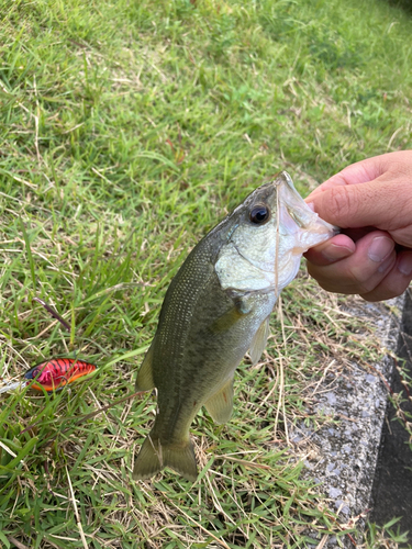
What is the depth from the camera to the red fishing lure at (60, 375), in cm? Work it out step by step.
Edges: (31, 387), (89, 362)
True span parallel to the image plane: about 3.4 cm
Apparent span = sqrt((89 - 31)^2 + (387 - 362)^2) = 63 px
Focal length: about 450 px
Distance from the camera = focal length * true span / apparent span = 450 * 3.4 / 63 = 24.3 cm
